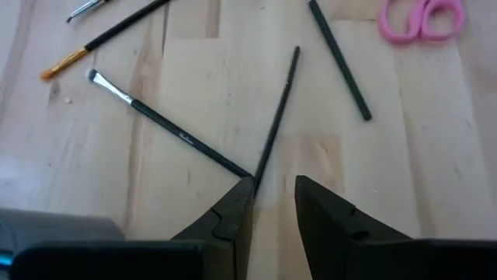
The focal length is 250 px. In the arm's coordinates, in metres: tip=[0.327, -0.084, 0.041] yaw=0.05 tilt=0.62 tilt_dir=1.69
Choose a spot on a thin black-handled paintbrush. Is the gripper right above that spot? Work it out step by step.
Thin black-handled paintbrush: pixel (95, 77)
Spot straight below the gripper: (271, 194)
Error right in the image ≈ -0.131 m
Error up in the image ≈ 0.087 m
Image right, in the arm's axes = (cos(yaw), sin(yaw)) = (cos(0.05), sin(0.05)) = (0.999, 0.050)
Image up, in the arm's axes = (-sin(yaw), cos(yaw)) = (-0.050, 0.999)
Move = error right × image right + error up × image up = -0.131 × (0.999, 0.050) + 0.087 × (-0.050, 0.999) = (-0.135, 0.080) m
Goal = tip + move = (0.327, -0.084) + (-0.135, 0.080) = (0.192, -0.004) m
Length of the move = √((-0.135)² + 0.080²) = 0.157 m
Lined up (within 0.02 m)? 0.157 ≥ 0.02, so no
